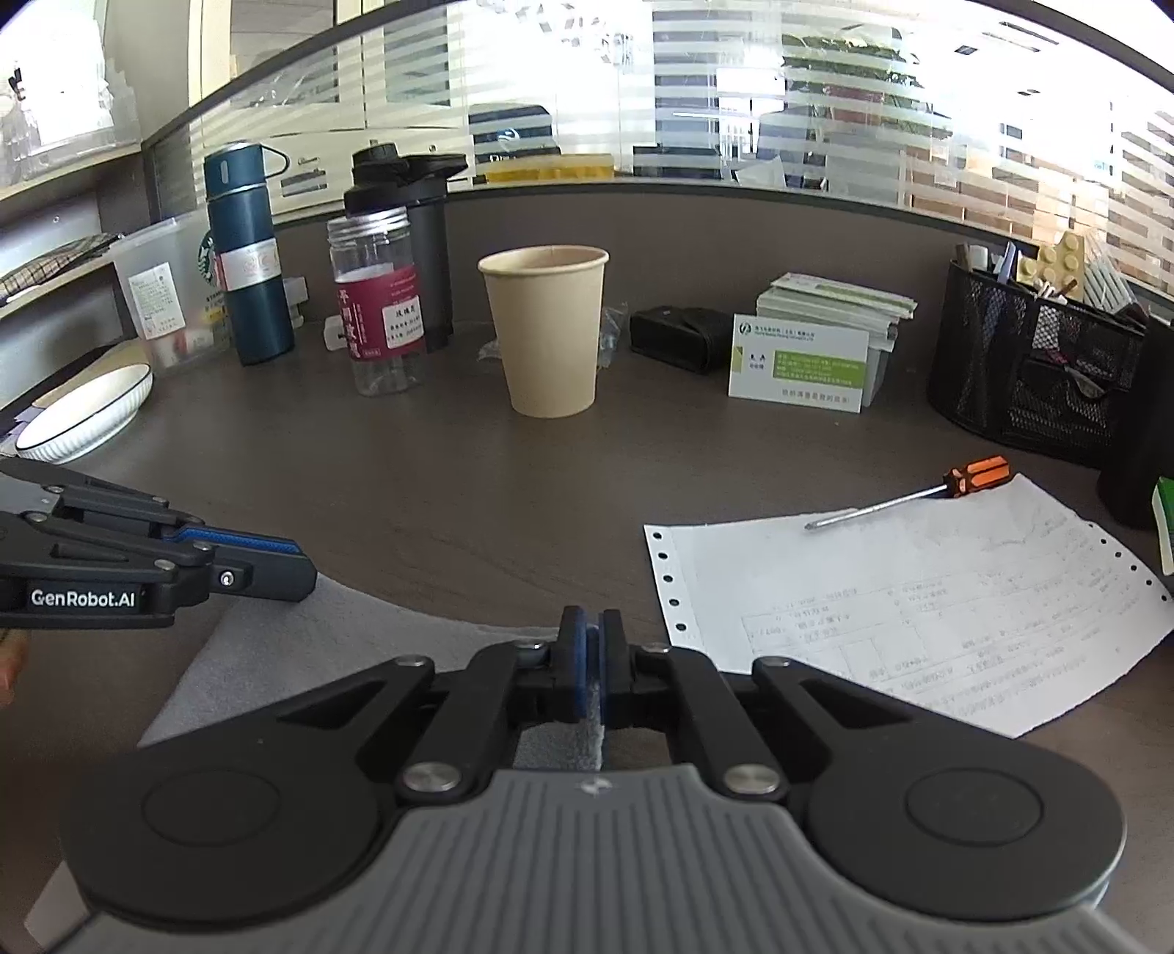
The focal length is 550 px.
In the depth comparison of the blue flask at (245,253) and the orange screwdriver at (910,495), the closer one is the orange screwdriver.
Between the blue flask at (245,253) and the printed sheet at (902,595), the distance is 586 mm.
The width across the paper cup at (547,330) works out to 64 mm.
